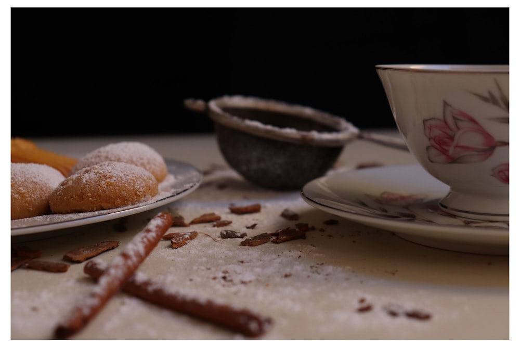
[request] Distance, the cinnamon stick @ (188, 303) to the white ceramic plate @ (404, 208), in inches?
[reply] About 4.7 inches
[request] Distance, the spot at (298, 150) to the spot at (280, 187), in inches?
[reply] About 1.0 inches
[request] Distance, the white ceramic teacup @ (456, 131) to the round cookie @ (103, 188), in inches?
[reply] About 5.3 inches
[request] Distance, the spot at (492, 236) to the spot at (17, 206), in inches?
[reply] About 6.9 inches
[request] From the camera's point of view, which is nearer: the white ceramic plate @ (404, 208) or the cinnamon stick @ (188, 303)?
[reply] The cinnamon stick
